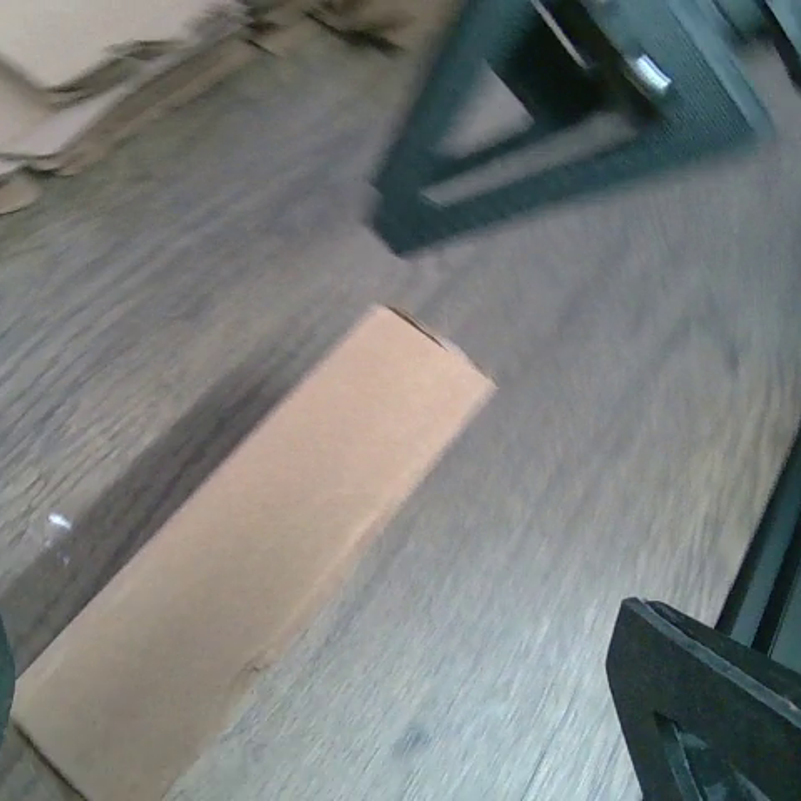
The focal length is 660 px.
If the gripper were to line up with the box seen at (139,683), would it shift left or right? Easy: left.
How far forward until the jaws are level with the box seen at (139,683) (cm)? 5.7 centimeters more.
